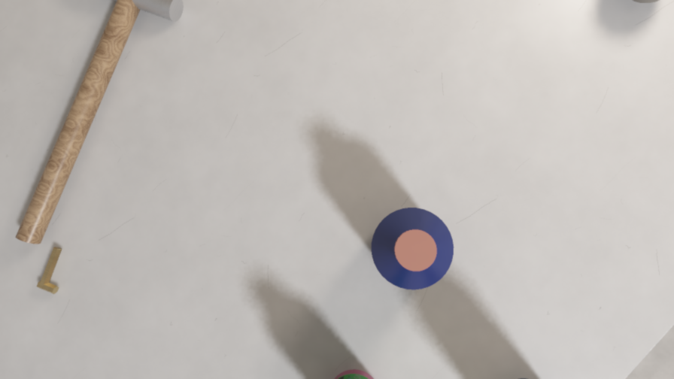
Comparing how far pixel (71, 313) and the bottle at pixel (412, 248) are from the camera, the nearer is the bottle at pixel (412, 248).
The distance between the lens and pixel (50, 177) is 49.7 centimetres.
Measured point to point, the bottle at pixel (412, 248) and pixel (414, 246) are 0.2 centimetres apart.
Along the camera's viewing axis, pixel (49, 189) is 49.7 centimetres out.
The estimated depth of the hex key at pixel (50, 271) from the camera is 50.6 centimetres.
